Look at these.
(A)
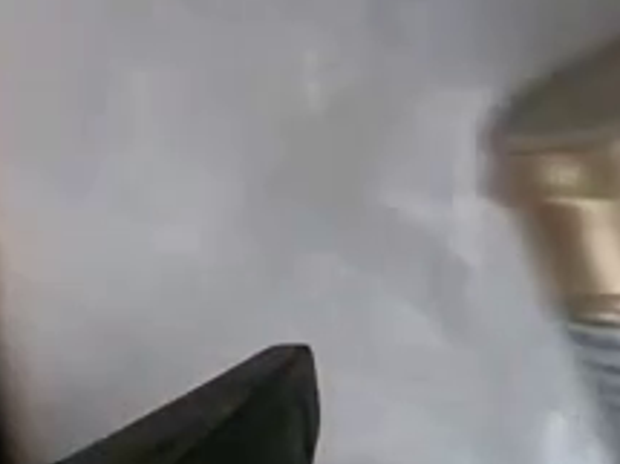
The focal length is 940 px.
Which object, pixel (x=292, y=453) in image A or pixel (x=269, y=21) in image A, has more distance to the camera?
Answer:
Pixel (x=269, y=21) in image A
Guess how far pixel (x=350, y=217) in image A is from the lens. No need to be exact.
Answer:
199 mm
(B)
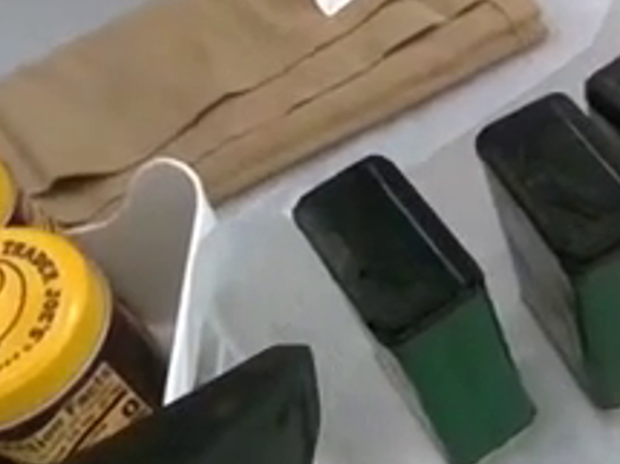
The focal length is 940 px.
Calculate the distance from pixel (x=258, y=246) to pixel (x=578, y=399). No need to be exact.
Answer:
110 mm
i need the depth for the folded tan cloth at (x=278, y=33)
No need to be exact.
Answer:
443 mm
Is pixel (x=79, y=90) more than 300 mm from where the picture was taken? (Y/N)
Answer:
Y
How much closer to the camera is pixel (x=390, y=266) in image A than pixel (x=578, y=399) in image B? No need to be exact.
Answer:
89 mm
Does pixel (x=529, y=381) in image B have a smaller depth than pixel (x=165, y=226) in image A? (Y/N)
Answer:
N
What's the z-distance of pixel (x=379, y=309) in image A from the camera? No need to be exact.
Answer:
206 mm
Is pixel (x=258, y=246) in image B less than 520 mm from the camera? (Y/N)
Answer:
Y
